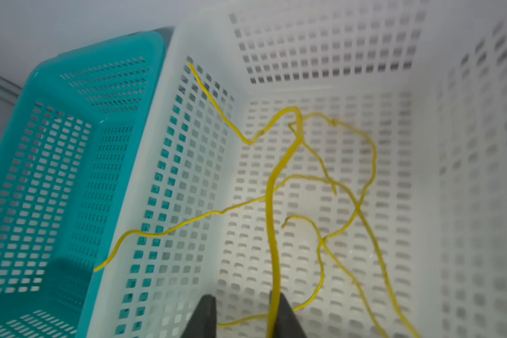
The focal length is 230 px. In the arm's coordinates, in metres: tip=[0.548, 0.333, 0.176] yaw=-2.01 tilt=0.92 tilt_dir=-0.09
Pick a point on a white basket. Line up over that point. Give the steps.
White basket: at (434, 59)
Spot straight below the gripper: (298, 285)
Error right in the picture ≈ 0.138 m
Error up in the picture ≈ 0.170 m
Picture right, in the arm's axes = (cos(yaw), sin(yaw)) = (cos(-2.01), sin(-2.01)) = (-0.425, -0.905)
Picture up, in the arm's axes = (-sin(yaw), cos(yaw)) = (0.905, -0.425)
Move = error right × picture right + error up × picture up = 0.138 × (-0.425, -0.905) + 0.170 × (0.905, -0.425) = (0.095, -0.197) m
Target = tip + move = (0.548, 0.333) + (0.095, -0.197) = (0.643, 0.136) m
Length of the move = √(0.095² + (-0.197)²) = 0.219 m
Lined up to begin with (within 0.02 m)? 0.219 ≥ 0.02, so no
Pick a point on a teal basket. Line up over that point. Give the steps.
Teal basket: at (10, 314)
Spot straight below the gripper: (298, 285)
Error right in the picture ≈ -0.369 m
Error up in the picture ≈ -0.036 m
Picture right, in the arm's axes = (cos(yaw), sin(yaw)) = (cos(-2.01), sin(-2.01)) = (-0.425, -0.905)
Picture up, in the arm's axes = (-sin(yaw), cos(yaw)) = (0.905, -0.425)
Move = error right × picture right + error up × picture up = -0.369 × (-0.425, -0.905) + (-0.036) × (0.905, -0.425) = (0.124, 0.349) m
Target = tip + move = (0.548, 0.333) + (0.124, 0.349) = (0.672, 0.682) m
Length of the move = √(0.124² + 0.349²) = 0.370 m
Lined up to begin with (within 0.02 m)? 0.370 ≥ 0.02, so no
